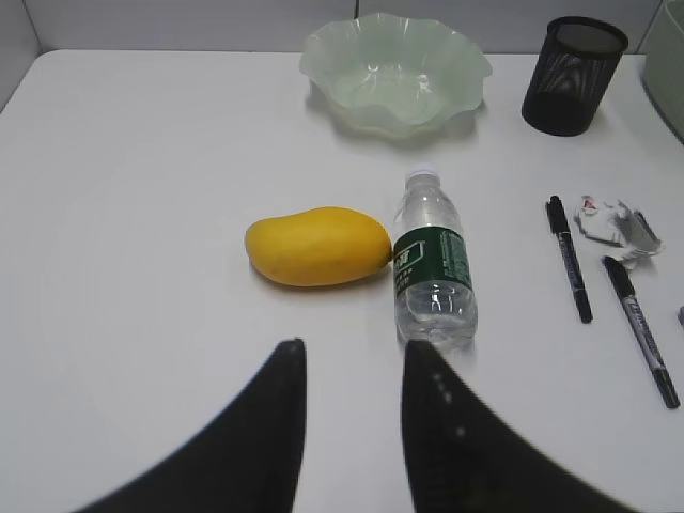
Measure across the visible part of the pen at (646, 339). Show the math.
Physical size: about 13.5 cm
Edge pixels: (610, 258), (676, 406)
Size in pixels = sqrt((676 - 610)^2 + (406 - 258)^2) = 162 px
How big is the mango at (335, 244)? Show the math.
Physical size: about 11.1 cm
Edge pixels: (251, 262), (386, 234)
Size in pixels = sqrt((386 - 251)^2 + (262 - 234)^2) = 138 px
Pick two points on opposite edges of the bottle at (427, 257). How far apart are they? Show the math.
Physical size: about 5.6 cm
Edge pixels: (394, 259), (466, 256)
Size in pixels = sqrt((466 - 394)^2 + (259 - 256)^2) = 72 px
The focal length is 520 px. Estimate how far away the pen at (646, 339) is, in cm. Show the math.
Distance from the camera = focal length * physical size / size in pixels = 520 * 13.5 / 162 = 43.3 cm
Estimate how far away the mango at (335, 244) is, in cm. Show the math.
Distance from the camera = focal length * physical size / size in pixels = 520 * 11.1 / 138 = 41.8 cm
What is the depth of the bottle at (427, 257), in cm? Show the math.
Distance from the camera = focal length * physical size / size in pixels = 520 * 5.6 / 72 = 40.4 cm
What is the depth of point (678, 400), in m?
0.38
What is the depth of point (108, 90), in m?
0.62
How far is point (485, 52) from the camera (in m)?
0.72
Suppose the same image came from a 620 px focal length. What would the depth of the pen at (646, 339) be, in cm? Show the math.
Distance from the camera = focal length * physical size / size in pixels = 620 * 13.5 / 162 = 51.7 cm
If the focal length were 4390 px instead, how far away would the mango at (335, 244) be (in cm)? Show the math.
Distance from the camera = focal length * physical size / size in pixels = 4390 * 11.1 / 138 = 353.1 cm
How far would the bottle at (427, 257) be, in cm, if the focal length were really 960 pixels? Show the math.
Distance from the camera = focal length * physical size / size in pixels = 960 * 5.6 / 72 = 74.7 cm
